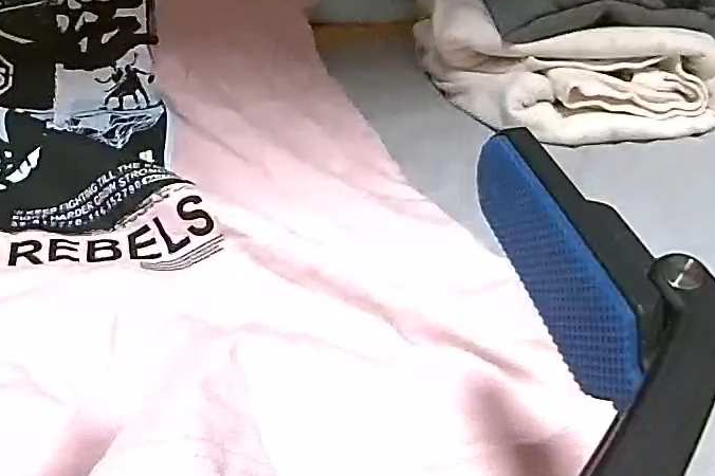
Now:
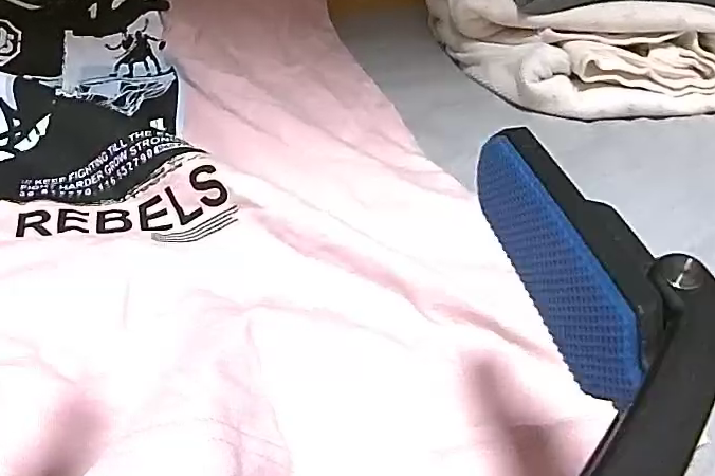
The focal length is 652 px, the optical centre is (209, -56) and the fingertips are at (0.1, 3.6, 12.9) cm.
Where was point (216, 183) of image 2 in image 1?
[202, 213]
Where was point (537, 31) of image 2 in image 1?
[521, 59]
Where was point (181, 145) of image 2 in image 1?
[169, 176]
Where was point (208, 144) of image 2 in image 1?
[196, 175]
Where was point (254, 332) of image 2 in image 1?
[238, 354]
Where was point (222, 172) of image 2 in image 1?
[209, 203]
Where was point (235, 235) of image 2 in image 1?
[220, 263]
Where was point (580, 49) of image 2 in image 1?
[563, 76]
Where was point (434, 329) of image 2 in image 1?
[413, 351]
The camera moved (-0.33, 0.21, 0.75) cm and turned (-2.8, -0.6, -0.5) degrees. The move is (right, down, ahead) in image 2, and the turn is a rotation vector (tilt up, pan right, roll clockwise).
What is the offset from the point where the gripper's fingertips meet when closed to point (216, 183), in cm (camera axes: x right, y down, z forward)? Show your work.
In image 1: (202, 213)
Lens distortion: too large to triangulate
Estimated depth ≈ 22.3 cm
Right of the camera ≈ 0.3 cm
Down from the camera ≈ 8.6 cm
Offset = (right, down, depth) − fingertips = (0.3, 8.6, 22.3) − (0.1, 3.6, 12.9) = (0.2, 5.0, 9.4) cm
Would the fingertips close on that exact spot? no
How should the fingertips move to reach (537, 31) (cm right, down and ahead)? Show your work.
In image 1: (521, 59)
Lens distortion: too large to triangulate
Estimated depth ≈ 32.0 cm
Right of the camera ≈ 17.9 cm
Down from the camera ≈ 4.7 cm
Offset = (right, down, depth) − fingertips = (17.9, 4.7, 32.0) − (0.1, 3.6, 12.9) = (17.8, 1.1, 19.1) cm
Would the fingertips close on that exact spot? no
